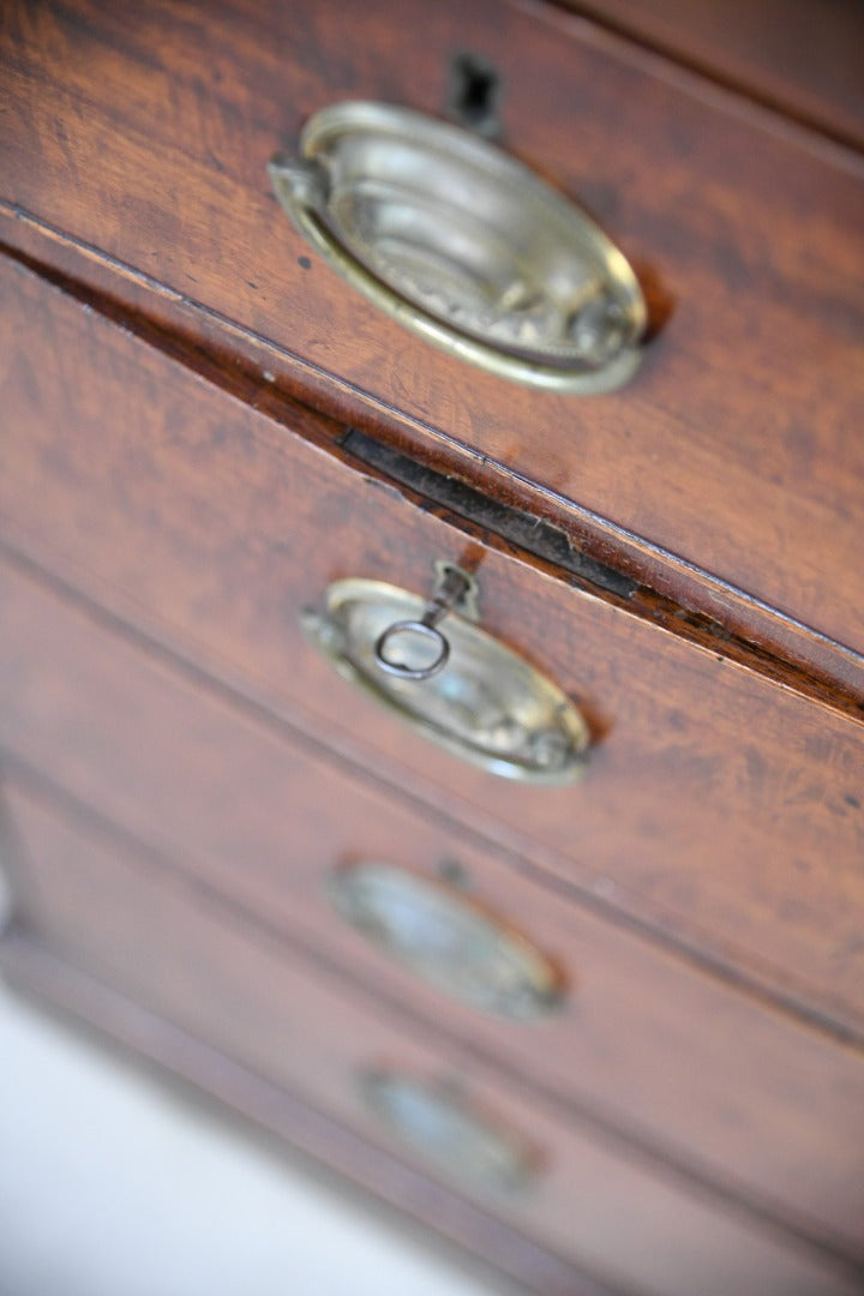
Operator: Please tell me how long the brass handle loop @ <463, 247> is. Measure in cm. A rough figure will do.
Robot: Around 9 cm
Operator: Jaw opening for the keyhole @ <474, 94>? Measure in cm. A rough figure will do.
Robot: Around 1 cm
